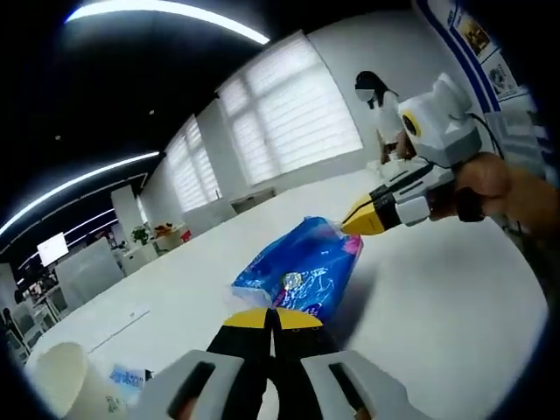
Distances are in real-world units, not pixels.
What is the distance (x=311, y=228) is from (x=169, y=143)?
14.693 feet

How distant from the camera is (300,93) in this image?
1.82 metres

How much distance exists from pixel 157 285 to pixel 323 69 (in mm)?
2391

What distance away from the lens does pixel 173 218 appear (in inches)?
173.97

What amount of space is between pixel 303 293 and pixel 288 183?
2344 millimetres

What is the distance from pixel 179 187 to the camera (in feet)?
12.33

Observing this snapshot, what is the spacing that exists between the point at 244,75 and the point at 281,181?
5.591 ft

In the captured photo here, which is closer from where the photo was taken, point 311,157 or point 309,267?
point 309,267

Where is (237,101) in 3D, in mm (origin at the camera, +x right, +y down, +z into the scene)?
(-586, -1762, 2267)

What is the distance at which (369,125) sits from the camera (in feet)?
5.28

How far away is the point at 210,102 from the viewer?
2482 millimetres

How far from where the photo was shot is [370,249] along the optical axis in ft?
0.80

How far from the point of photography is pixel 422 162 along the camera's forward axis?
0.15 meters

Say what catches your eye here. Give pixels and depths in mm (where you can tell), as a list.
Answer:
- person [376, 92]
- paper cup [66, 381]
- blue plastic packet [302, 270]: 149 mm
- white table [438, 298]

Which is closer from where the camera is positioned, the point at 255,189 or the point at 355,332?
the point at 355,332

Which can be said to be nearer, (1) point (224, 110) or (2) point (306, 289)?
(2) point (306, 289)

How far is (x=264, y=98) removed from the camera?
2.06 metres

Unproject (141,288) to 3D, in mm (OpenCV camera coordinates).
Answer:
(-405, 197, 416)
